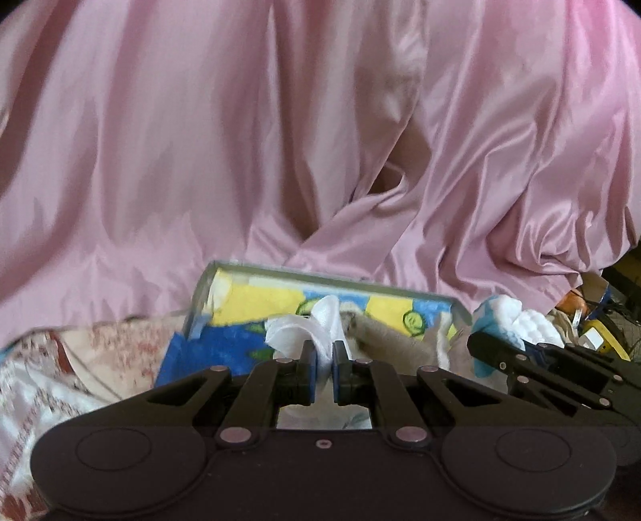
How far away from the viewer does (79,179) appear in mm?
269

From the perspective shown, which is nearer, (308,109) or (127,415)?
(127,415)

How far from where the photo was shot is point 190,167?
349 millimetres

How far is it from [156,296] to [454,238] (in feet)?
1.545

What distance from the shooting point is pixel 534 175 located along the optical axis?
1.467 ft

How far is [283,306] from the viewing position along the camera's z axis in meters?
0.354

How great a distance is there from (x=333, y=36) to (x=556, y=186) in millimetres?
511

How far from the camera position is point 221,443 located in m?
0.054

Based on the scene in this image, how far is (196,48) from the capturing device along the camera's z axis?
0.852 ft

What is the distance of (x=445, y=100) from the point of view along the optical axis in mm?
424

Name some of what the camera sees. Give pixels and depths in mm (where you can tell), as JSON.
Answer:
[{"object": "thin white cloth", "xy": [299, 337], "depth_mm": 136}, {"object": "pink satin sheet", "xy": [321, 140], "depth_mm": 378}, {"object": "open box", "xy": [329, 279], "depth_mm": 389}, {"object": "floral bedspread", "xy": [60, 361]}]

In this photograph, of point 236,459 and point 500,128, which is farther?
point 500,128

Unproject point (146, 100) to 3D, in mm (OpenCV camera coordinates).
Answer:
(-216, -214, 268)

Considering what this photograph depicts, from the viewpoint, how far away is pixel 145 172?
31.7 cm

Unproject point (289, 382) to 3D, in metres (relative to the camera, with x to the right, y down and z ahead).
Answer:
(-0.012, 0.036, 0.096)

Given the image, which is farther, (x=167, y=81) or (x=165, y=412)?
(x=167, y=81)

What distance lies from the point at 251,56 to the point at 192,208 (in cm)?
22.9

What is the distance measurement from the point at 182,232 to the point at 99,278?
0.452ft
